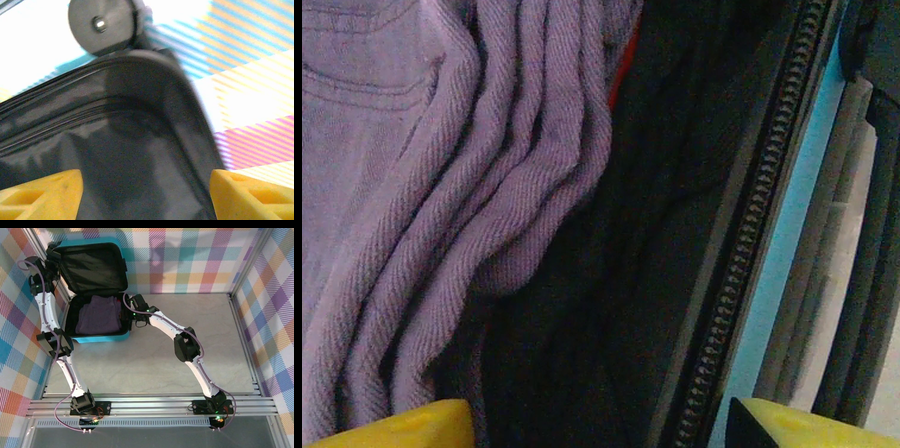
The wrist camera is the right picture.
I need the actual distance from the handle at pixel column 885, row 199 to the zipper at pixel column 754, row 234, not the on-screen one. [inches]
1.0 inches.

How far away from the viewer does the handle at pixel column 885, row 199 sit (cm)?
9.2 centimeters.

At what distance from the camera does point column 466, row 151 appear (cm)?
12.0 centimeters.

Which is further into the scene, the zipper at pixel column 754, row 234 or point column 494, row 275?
Point column 494, row 275.

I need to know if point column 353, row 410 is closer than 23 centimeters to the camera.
Yes.

